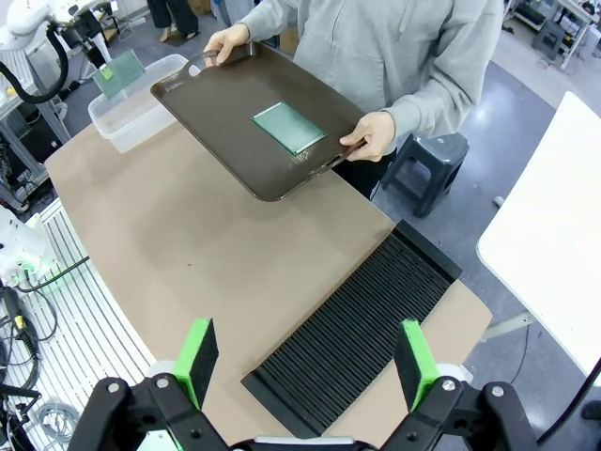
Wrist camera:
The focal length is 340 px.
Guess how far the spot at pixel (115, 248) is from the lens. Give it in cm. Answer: around 72.2 centimeters
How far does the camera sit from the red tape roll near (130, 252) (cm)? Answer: can't see any red tape roll
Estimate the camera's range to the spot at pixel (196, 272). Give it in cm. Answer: around 70.7 centimeters
